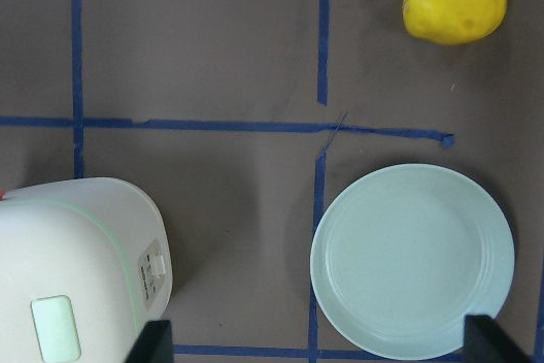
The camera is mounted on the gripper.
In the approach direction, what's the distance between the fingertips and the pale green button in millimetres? 146 millimeters
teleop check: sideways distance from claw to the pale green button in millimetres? left: 161 millimeters
